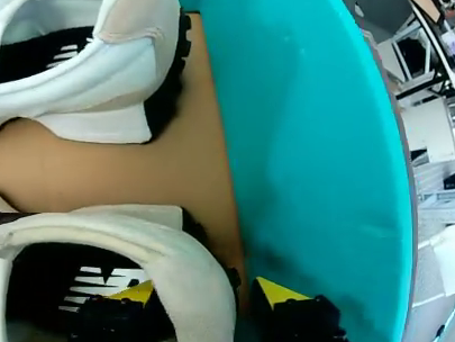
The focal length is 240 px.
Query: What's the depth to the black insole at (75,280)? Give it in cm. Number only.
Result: 10.1
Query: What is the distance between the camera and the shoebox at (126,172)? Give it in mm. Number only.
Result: 159
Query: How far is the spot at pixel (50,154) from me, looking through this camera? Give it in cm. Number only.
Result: 14.1
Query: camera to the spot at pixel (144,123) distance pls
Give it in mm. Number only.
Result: 146
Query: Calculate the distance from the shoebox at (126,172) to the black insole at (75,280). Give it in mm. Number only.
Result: 84
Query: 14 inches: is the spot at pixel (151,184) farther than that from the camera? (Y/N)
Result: N
